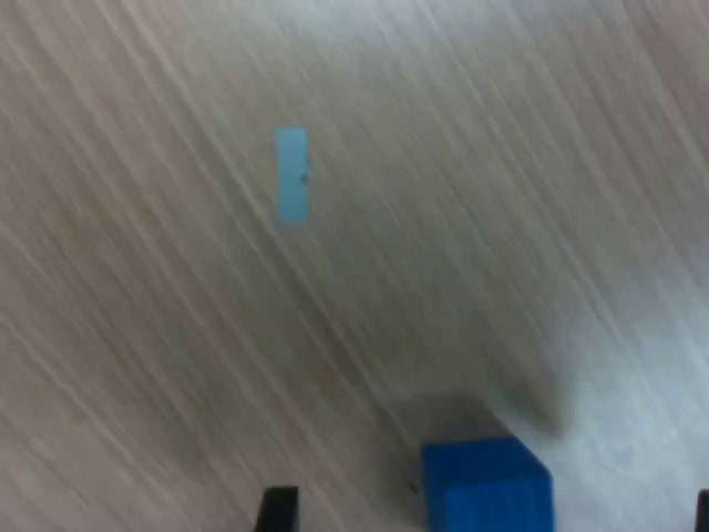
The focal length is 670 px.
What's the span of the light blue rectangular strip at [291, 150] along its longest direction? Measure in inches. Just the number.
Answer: 0.9
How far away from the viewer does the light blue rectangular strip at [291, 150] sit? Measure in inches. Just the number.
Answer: 6.6
